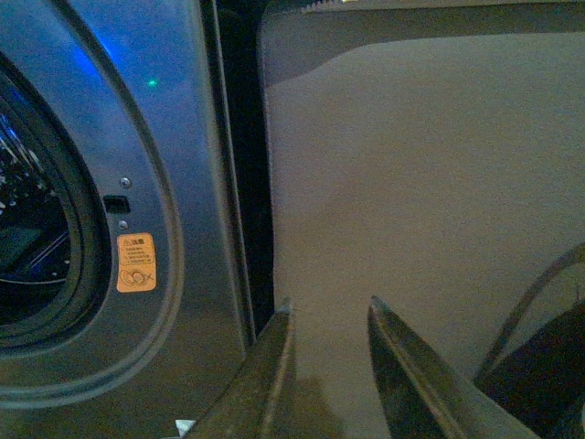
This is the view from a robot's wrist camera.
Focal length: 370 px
how far ahead of the gripper tips is the washing machine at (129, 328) along its axis
Report lengths in inches.
7.2
How far is the washing machine displaced vertically from the end effector's aim, in the end effector frame (inches)? Positive means up.
-7.9
Does the end effector need a leftward or rightward shift to align with the washing machine?
left
